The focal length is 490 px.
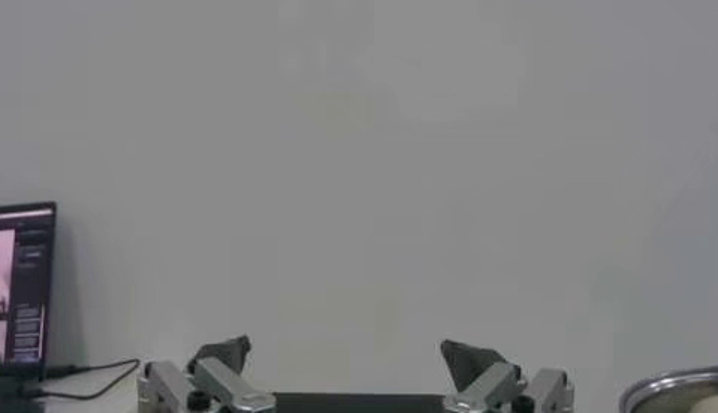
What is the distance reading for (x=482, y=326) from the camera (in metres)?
0.655

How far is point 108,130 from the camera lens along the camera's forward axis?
710 millimetres

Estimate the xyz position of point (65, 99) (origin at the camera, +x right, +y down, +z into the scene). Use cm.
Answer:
(-44.3, -16.1, 71.8)

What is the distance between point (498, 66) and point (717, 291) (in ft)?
1.288

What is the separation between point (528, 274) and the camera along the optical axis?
654 mm

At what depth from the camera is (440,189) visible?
0.669 metres

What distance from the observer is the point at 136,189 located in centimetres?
70.2

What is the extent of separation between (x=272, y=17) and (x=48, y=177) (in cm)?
41.2

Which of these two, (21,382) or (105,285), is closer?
(21,382)

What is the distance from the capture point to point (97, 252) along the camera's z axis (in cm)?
70.2

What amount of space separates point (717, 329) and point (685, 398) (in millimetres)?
208

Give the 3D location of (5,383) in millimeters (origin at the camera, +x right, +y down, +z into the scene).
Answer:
(-466, 232, 605)

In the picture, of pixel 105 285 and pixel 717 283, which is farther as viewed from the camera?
pixel 105 285

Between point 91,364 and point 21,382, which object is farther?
point 91,364

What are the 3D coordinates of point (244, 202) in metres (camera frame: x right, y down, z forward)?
(-0.163, -0.005, 0.689)

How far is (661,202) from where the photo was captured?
0.644 meters

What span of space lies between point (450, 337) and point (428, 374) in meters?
0.059

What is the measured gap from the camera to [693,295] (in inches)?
25.00

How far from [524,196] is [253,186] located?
14.42 inches

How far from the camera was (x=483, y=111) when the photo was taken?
0.670 meters
